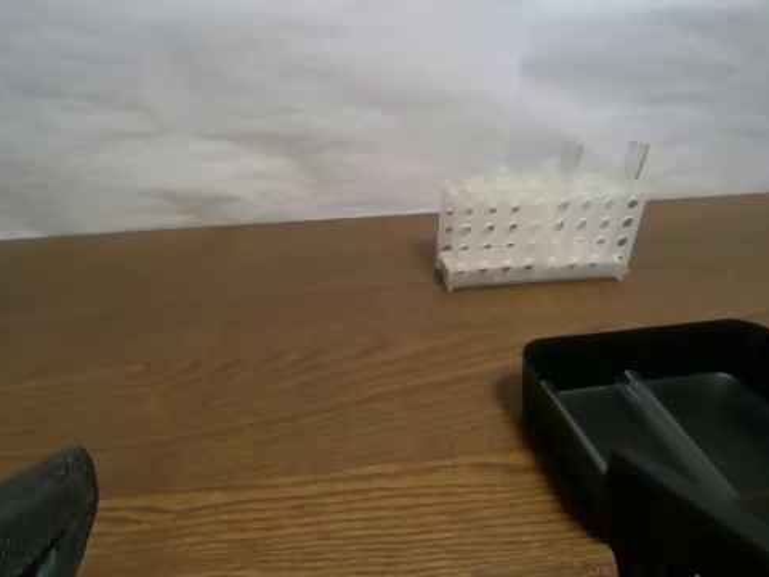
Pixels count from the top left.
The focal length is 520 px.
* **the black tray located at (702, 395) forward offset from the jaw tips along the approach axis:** 233 mm
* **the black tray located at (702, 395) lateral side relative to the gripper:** Right
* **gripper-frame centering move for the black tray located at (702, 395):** Right 235 mm, down 152 mm
